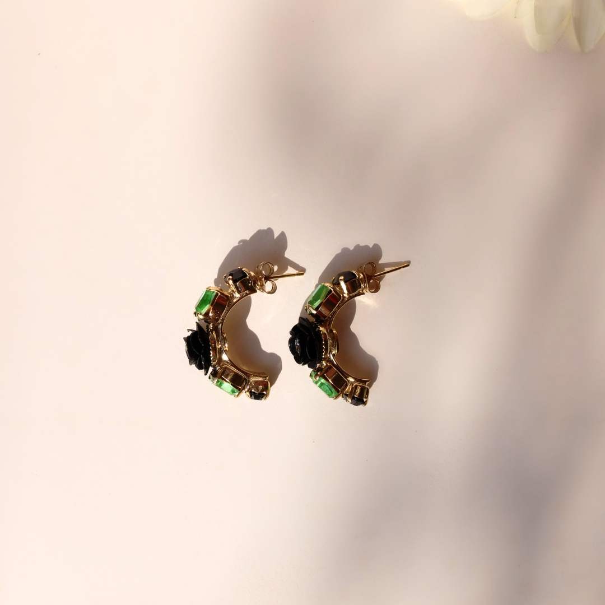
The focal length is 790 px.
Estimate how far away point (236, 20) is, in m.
0.154
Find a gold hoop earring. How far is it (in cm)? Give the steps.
Location: (325, 338)
Opposite edges: (322, 390), (346, 271)
Size in the image = √((346 - 322)² + (390 - 271)²) = 121 px
Real size ≈ 2.2 cm
Distance = focal length × real size / size in the image = 790 × 2.2 / 121 = 14.4 cm
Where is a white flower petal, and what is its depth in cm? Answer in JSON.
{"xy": [543, 38], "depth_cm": 14.4}
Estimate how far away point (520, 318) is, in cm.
15.0
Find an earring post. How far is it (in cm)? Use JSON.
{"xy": [392, 269], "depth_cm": 14.7}
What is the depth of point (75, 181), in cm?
16.1
